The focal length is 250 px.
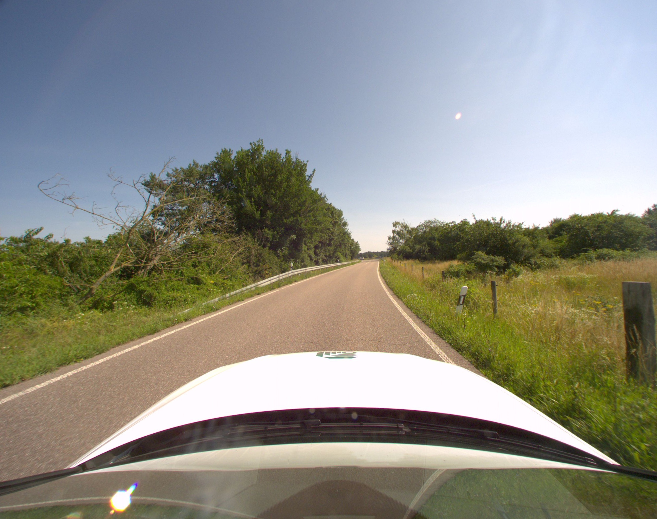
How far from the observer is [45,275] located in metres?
8.00

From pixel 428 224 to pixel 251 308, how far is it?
3071 inches

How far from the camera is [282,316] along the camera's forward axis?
21.4 feet

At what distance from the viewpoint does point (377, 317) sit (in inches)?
247

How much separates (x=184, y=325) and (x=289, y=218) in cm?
2038

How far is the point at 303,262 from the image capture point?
105 ft

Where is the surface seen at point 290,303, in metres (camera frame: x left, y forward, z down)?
(1.45, 8.35, 1.53)

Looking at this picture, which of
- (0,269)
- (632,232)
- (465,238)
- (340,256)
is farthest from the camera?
(340,256)

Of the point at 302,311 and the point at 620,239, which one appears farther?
the point at 620,239

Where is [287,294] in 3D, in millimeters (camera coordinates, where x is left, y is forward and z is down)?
(1967, 10507, 1542)

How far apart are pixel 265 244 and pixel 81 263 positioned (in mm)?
11546

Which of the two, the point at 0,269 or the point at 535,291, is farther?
the point at 535,291

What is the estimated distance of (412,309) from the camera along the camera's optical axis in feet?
23.3

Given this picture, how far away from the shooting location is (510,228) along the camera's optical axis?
21510mm

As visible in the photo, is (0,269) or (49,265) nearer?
(0,269)

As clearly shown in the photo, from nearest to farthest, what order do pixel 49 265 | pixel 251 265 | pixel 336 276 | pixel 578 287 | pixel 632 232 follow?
pixel 49 265, pixel 578 287, pixel 251 265, pixel 336 276, pixel 632 232

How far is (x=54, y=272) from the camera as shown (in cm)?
934

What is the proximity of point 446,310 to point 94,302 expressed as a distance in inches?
440

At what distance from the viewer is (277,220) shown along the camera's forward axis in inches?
931

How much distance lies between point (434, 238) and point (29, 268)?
7148cm

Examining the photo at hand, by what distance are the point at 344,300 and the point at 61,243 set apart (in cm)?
1113

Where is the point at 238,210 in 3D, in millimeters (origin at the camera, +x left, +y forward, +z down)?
(8020, 20789, -3976)

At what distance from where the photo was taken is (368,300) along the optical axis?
28.9 ft
